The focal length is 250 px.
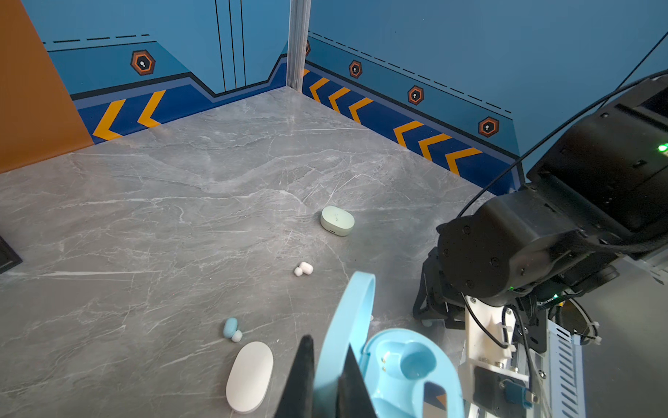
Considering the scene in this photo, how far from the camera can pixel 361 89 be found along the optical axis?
0.759 m

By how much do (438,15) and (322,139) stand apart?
37.5cm

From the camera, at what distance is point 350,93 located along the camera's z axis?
0.782 m

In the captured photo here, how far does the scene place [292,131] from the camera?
63.4 cm

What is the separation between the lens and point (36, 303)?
0.891 feet

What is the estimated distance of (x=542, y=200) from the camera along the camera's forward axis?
185 mm

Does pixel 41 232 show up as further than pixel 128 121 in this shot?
No

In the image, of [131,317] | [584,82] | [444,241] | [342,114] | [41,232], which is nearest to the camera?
[444,241]

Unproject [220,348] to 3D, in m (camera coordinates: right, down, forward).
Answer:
(-0.132, 0.152, 0.282)

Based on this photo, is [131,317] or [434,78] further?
[434,78]

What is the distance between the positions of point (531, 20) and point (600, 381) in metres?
0.594

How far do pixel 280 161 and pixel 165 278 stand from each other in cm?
30.5

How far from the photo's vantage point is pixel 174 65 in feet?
1.773

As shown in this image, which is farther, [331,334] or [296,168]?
[296,168]

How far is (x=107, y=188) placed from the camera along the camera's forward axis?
398 mm

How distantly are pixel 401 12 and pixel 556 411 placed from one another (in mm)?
760

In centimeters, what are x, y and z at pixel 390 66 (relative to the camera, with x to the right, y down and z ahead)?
(15.5, -36.7, 68.3)

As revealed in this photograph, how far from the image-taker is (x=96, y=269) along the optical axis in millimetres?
310

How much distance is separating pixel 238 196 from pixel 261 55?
19.25 inches

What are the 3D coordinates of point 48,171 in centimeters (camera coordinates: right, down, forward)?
(-47.9, -5.9, 39.5)

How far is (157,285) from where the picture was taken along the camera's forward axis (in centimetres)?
31.3

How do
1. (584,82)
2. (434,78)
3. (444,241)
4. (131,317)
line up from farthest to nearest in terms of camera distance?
(434,78), (584,82), (131,317), (444,241)

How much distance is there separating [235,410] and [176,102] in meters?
0.616
